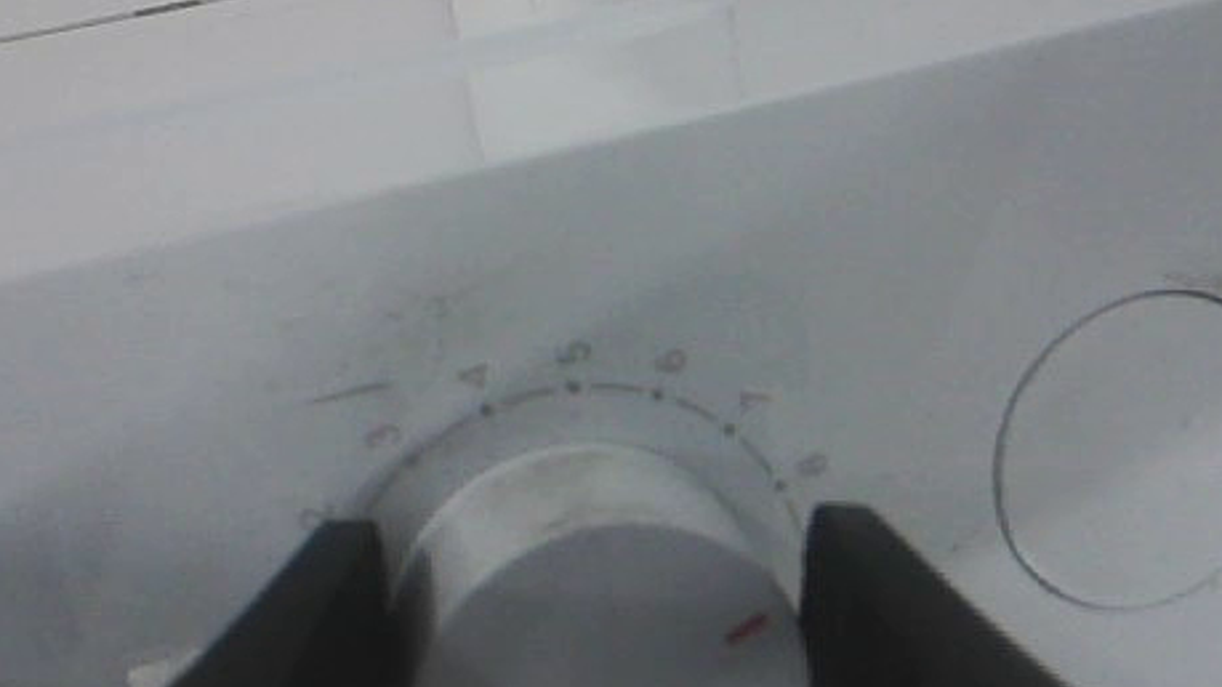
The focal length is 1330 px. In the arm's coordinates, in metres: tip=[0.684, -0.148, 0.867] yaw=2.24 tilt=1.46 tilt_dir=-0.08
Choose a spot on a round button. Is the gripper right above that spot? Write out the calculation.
Round button: at (1143, 448)
Going straight down, the gripper lands at: (572, 615)
Offset right in the picture: about -0.008 m, ignoring height (the point only appears right of the landing spot because of the viewpoint)
Offset up in the picture: about -0.009 m, ignoring height (the point only appears above the landing spot because of the viewpoint)
Picture right, in the arm's axes = (cos(yaw), sin(yaw)) = (cos(2.24), sin(2.24)) = (-0.620, 0.784)
Picture up, in the arm's axes = (-sin(yaw), cos(yaw)) = (-0.784, -0.620)
Move = offset right * picture right + offset up * picture up = -0.008 * (-0.620, 0.784) + (-0.009) * (-0.784, -0.620) = (0.012, -0.001) m
Target = tip + move = (0.684, -0.148) + (0.012, -0.001) = (0.696, -0.149) m
Distance to move = sqrt(0.012^2 + (-0.001)^2) = 0.012 m
Lined up (within 0.02 m)? 0.012 < 0.02, so yes
